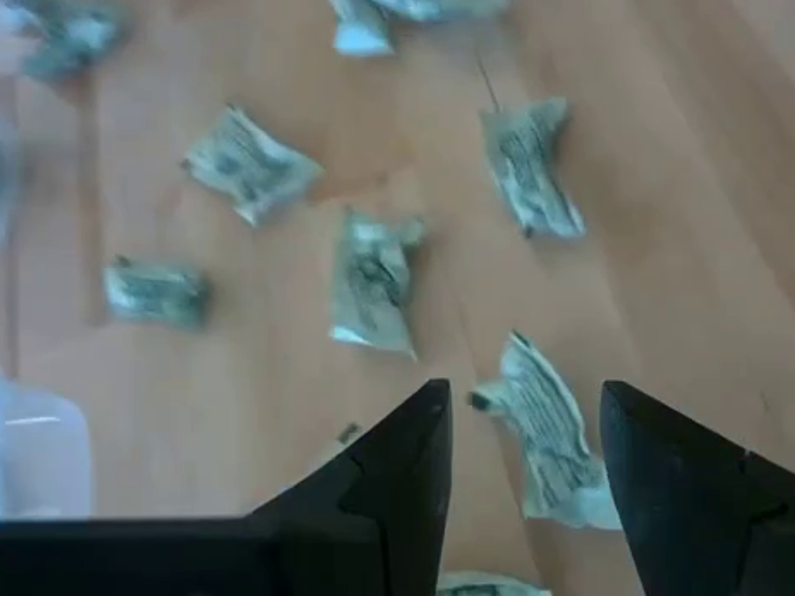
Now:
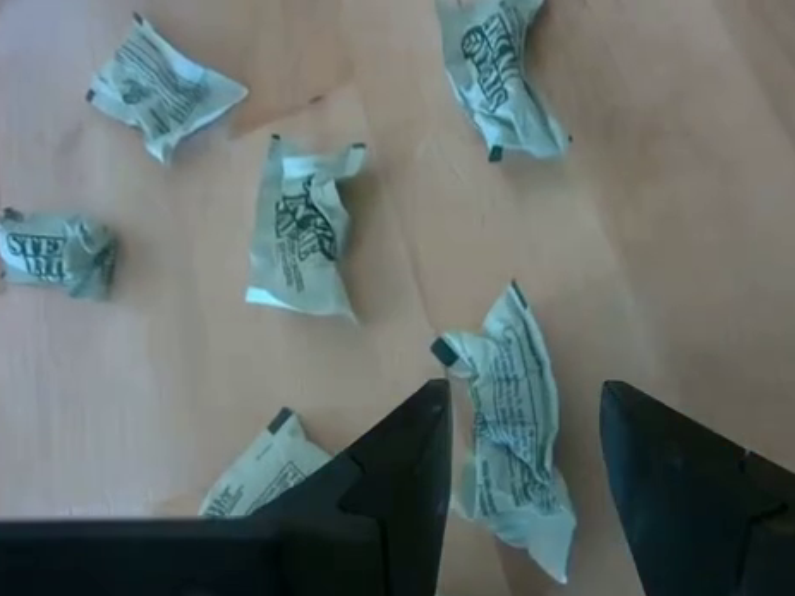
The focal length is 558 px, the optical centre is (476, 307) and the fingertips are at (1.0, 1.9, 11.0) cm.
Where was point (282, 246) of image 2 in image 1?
[356, 295]
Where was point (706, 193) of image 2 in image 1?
[685, 266]
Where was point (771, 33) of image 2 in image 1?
[732, 145]
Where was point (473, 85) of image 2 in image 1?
[510, 176]
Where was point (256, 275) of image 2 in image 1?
[336, 317]
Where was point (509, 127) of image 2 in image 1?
[539, 212]
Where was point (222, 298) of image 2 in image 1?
[302, 334]
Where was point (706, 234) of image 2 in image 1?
[685, 297]
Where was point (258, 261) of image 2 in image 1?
[336, 306]
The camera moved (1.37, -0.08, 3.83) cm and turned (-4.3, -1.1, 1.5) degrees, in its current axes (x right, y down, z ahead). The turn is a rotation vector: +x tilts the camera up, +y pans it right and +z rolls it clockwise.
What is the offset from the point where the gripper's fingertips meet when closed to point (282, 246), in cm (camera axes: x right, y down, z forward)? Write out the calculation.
Same point in image 1: (356, 295)
Lens distortion: small
Without the rotation = (356, 295) rotated by (4.3, 1.1, -1.5) degrees = (366, 256)
Parallax in x = 366 - 282 = 84 px
Pixels from centre = 366 - 476 = -110 px
Depth = (focal length * move right - pixels from centre * move ahead) / parallax = (558 * 1.37 - (-110) * 3.83) / 84 = (764.46 - (-421.3)) / 84 = 1185.76 / 84 = 14.1 cm
Right of the camera = (x - centre x) * depth / focal length = (282 - 476) * 14.1 / 558 = -4.9 cm
Down from the camera = (y - centre y) * depth / focal length = (246 - 307) * 14.1 / 558 = -1.5 cm
From the fingertips = (right, down, depth) - fingertips = (-4.9, -1.5, 14.1) - (1.0, 1.9, 11.0) = (-5.9, -3.4, 3.1) cm
Would closing now pinch that exact spot? no
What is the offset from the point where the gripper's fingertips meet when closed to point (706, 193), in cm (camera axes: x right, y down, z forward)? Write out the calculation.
Same point in image 1: (685, 266)
Lens distortion: small
Without the rotation = (685, 266) rotated by (4.3, 1.1, -1.5) degrees = (697, 217)
Parallax in y = 217 - 193 = 24 px
Pixels from centre = 217 - 307 = -90 px
Depth = (focal length * move down - pixels from centre * move ahead) / parallax = (558 * (-0.08) - (-90) * 3.83) / 24 = (-44.64 - (-344.7)) / 24 = 300.06 / 24 = 12.5 cm
Right of the camera = (x - centre x) * depth / focal length = (706 - 476) * 12.5 / 558 = 5.2 cm
Down from the camera = (y - centre y) * depth / focal length = (193 - 307) * 12.5 / 558 = -2.6 cm
From the fingertips = (right, down, depth) - fingertips = (5.2, -2.6, 12.5) - (1.0, 1.9, 11.0) = (4.2, -4.5, 1.5) cm
Would closing now pinch that exact spot? no
